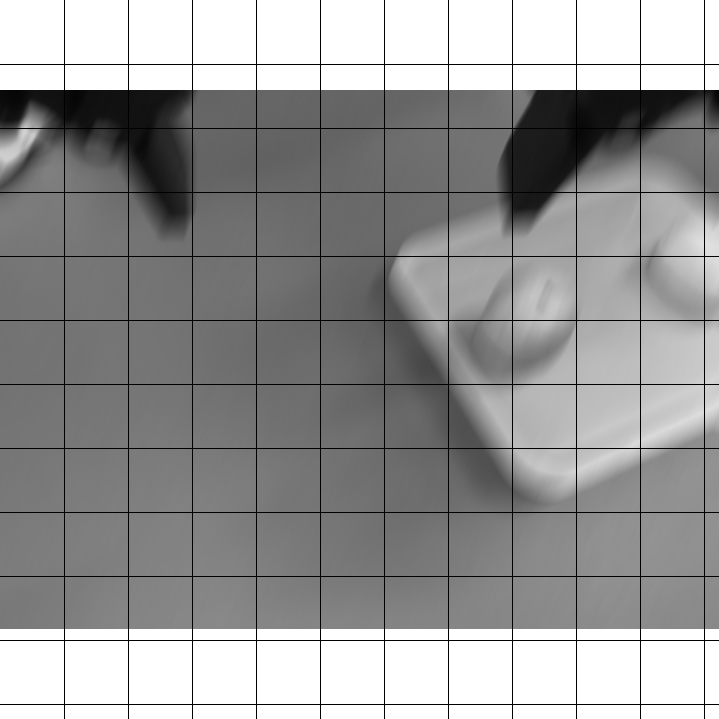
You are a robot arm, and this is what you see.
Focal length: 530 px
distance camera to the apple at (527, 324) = 43 cm
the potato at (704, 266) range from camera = 48 cm
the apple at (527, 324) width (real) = 7 cm
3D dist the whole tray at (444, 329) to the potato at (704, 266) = 24 cm
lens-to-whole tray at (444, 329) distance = 50 cm
